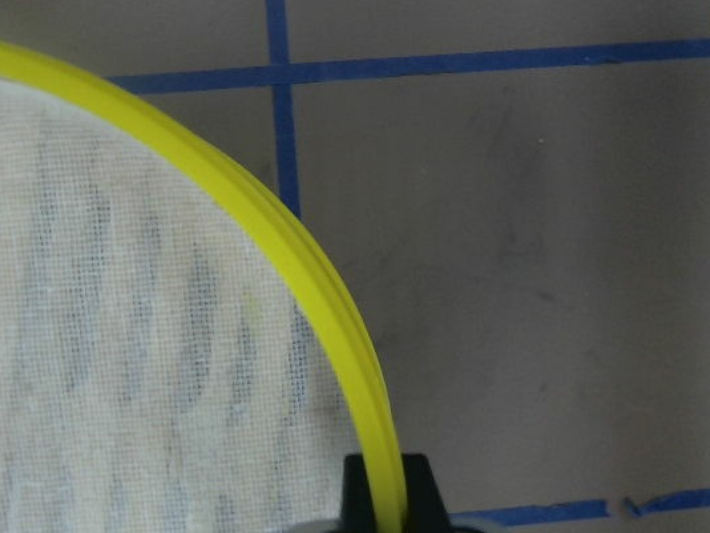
> What is the depth value of the spot at pixel <476, 133> (millimetres)? Answer in a sentence.
In this image, the depth of the spot at pixel <476, 133> is roughly 321 millimetres.
> Can you estimate how far the spot at pixel <589, 531> is from the spot at pixel <246, 324> (millimetres)? Answer in a sentence.
Going straight from the spot at pixel <246, 324> to the spot at pixel <589, 531> covers 235 millimetres.
> What depth does the camera see the spot at pixel <589, 531> at (millimetres)? Answer in a sentence.
The camera is separated from the spot at pixel <589, 531> by 330 millimetres.
> Can you tell how far the spot at pixel <20, 332> is from the camera (millimetres)? Answer in a sentence.
Along the camera's viewing axis, the spot at pixel <20, 332> is 232 millimetres out.
> Which has more distance from the camera: the spot at pixel <246, 324> or the spot at pixel <499, 215>? Answer in a sentence.
Of the pair the spot at pixel <499, 215> and the spot at pixel <246, 324>, the one farther out is the spot at pixel <499, 215>.
> Along the viewing direction, how far away is the spot at pixel <209, 484> (millimetres)? Answer in a sentence.
The estimated depth of the spot at pixel <209, 484> from the camera is 223 millimetres.
> Where along the depth axis is the spot at pixel <230, 427>, counting from the camera (millimetres)? Answer in a sentence.
Relative to the camera, the spot at pixel <230, 427> sits at a depth of 220 millimetres.
> If you stretched a string from the spot at pixel <499, 215> straight to the spot at pixel <20, 332>, how long would it be (millimetres)? Answer in a sentence.
A straight line from the spot at pixel <499, 215> to the spot at pixel <20, 332> would be 229 millimetres long.
